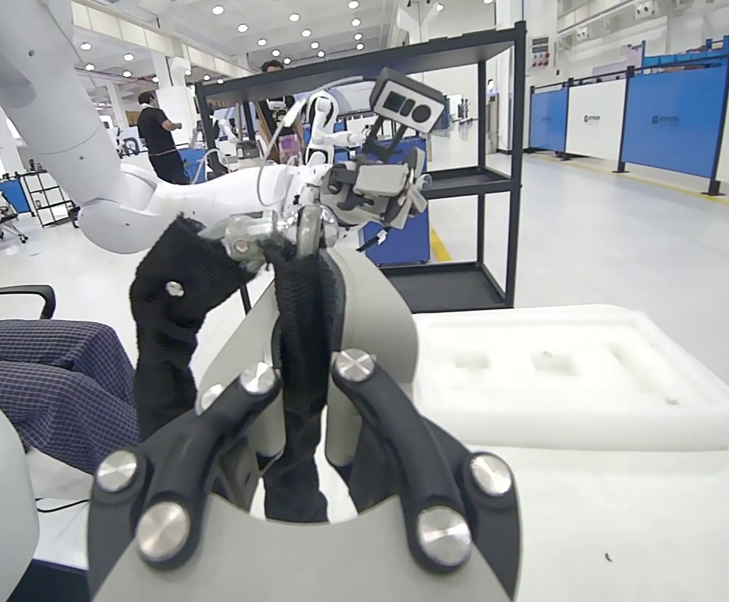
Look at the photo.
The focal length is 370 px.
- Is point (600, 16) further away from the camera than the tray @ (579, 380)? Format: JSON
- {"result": true}
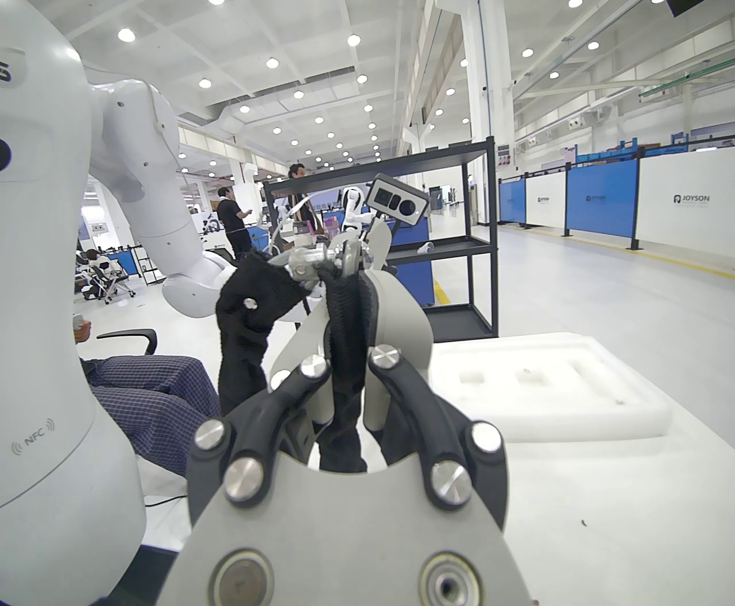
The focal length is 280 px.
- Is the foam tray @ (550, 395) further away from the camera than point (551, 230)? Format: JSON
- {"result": false}
